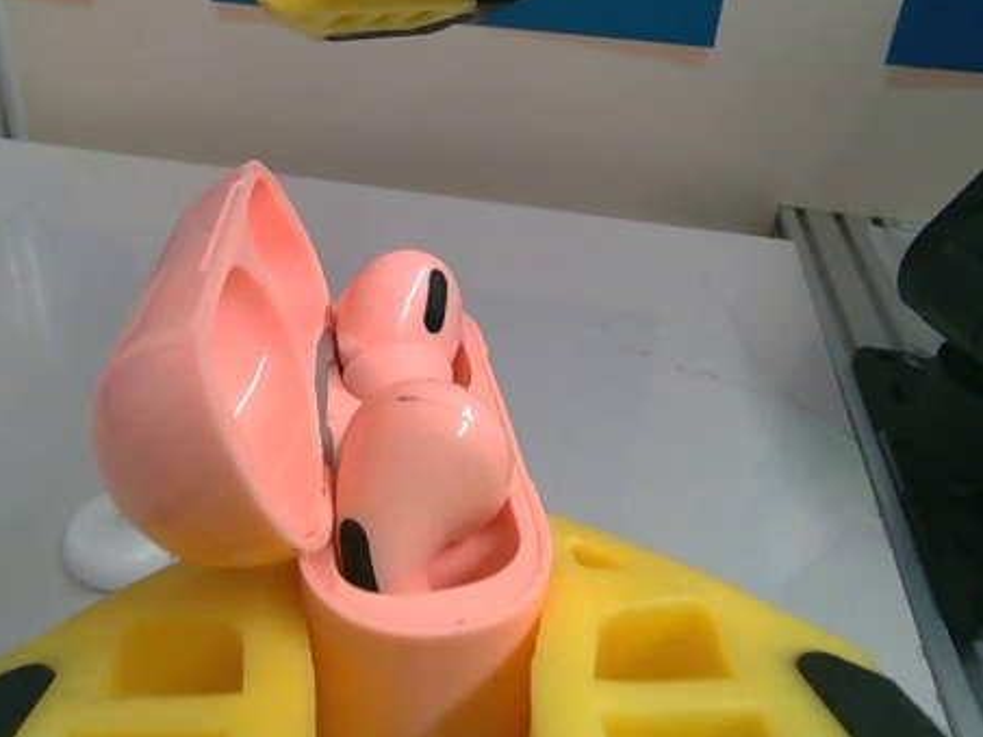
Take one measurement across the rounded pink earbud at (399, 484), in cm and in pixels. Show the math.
True size: about 1.4 cm
Opposite edges: (337, 476), (507, 500)
Size in the image = sqrt((507 - 337)^2 + (500 - 476)^2) = 172 px
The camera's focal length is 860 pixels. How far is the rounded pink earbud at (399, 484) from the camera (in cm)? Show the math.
Distance from the camera = focal length * true size / size in the image = 860 * 1.4 / 172 = 7.0 cm
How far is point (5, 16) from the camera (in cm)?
78.8
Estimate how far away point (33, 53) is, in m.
0.801
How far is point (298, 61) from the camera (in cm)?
74.4
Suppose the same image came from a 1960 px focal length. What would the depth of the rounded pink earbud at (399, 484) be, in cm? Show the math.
Distance from the camera = focal length * true size / size in the image = 1960 * 1.4 / 172 = 16.0 cm
